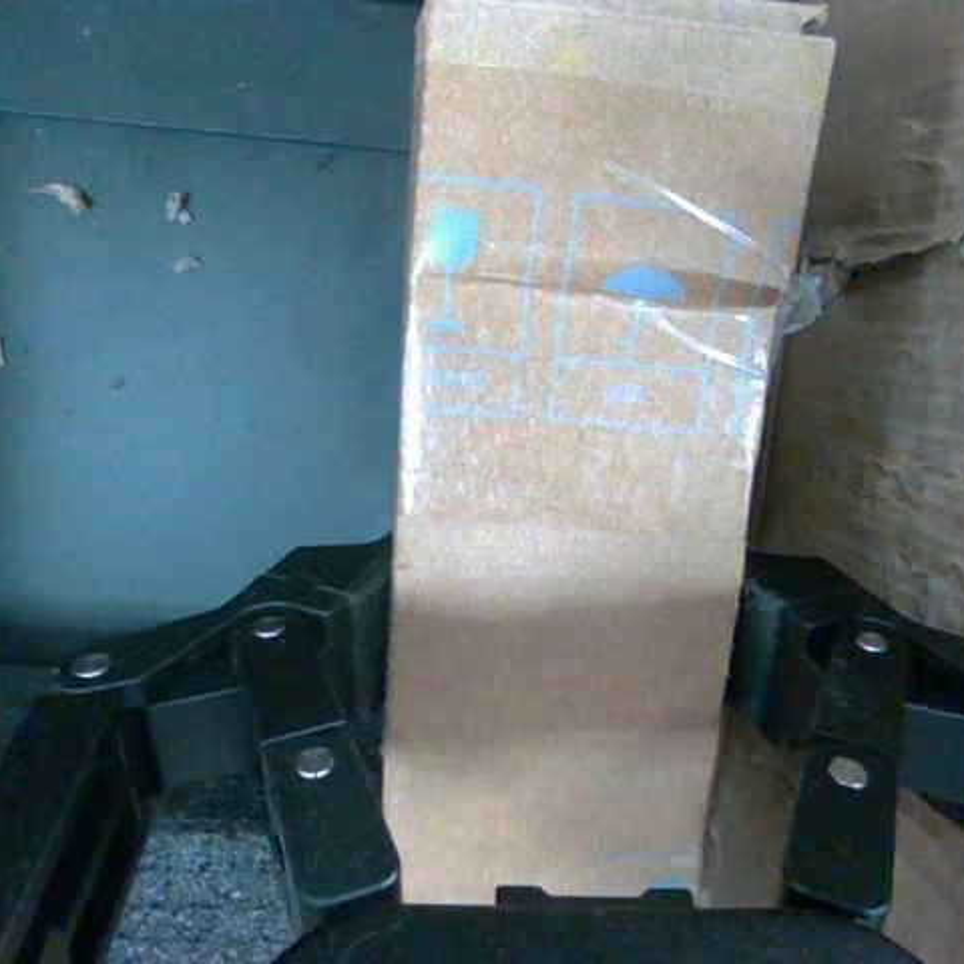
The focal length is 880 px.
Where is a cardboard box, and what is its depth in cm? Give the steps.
Position in the image: (615, 111)
Edges: (405, 442), (754, 458)
Apparent span = sqrt((754 - 405)^2 + (458 - 442)^2) = 349 px
True span: about 4.9 cm
Depth = focal length * true span / apparent span = 880 * 4.9 / 349 = 12.4 cm
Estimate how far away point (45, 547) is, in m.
0.306
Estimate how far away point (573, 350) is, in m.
0.119
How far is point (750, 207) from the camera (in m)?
0.116
